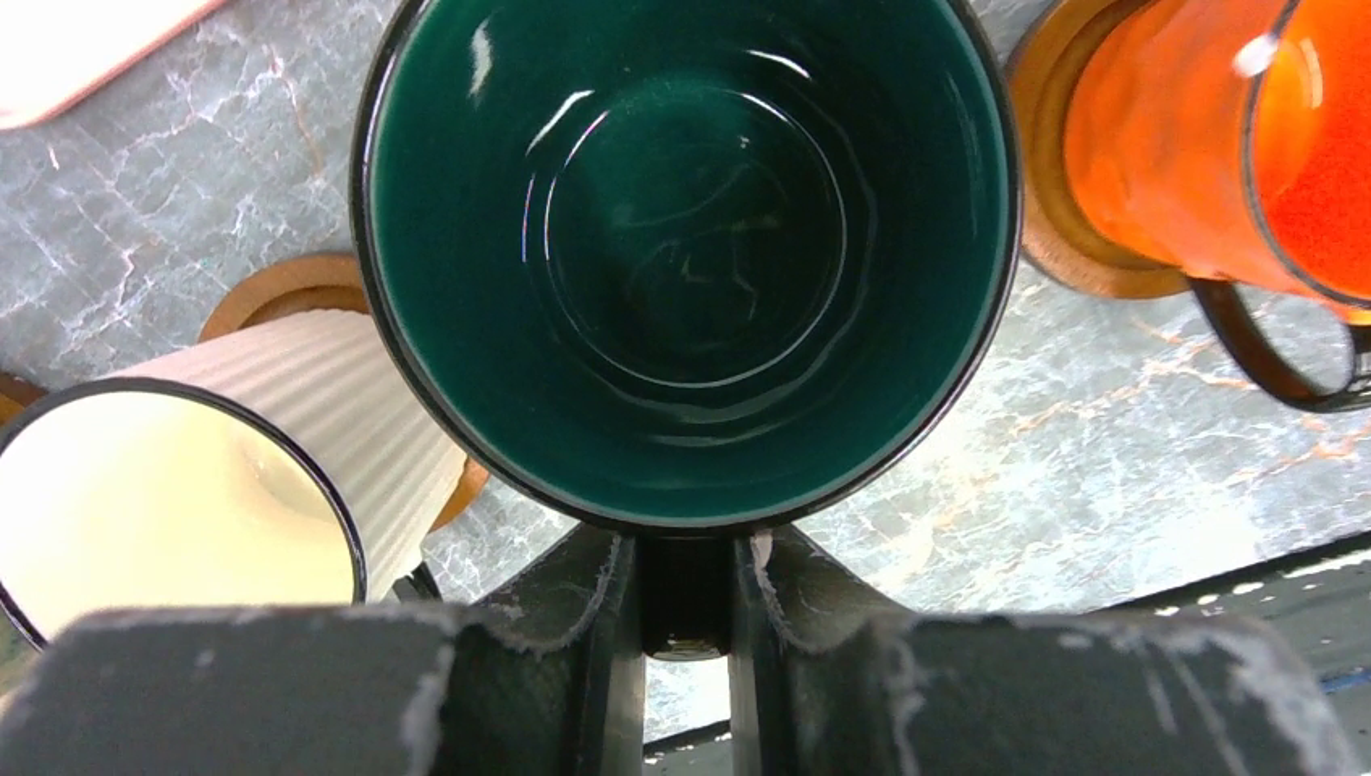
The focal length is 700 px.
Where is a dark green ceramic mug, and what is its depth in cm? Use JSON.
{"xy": [687, 189], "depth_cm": 12.8}
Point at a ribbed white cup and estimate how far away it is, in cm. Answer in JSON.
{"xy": [301, 367], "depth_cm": 18.0}
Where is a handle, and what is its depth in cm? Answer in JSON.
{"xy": [1253, 354], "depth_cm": 20.7}
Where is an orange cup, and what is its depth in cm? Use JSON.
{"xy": [1216, 133], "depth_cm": 15.4}
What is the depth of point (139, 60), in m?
0.223
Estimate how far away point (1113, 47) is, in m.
0.203
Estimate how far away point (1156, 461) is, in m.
0.270
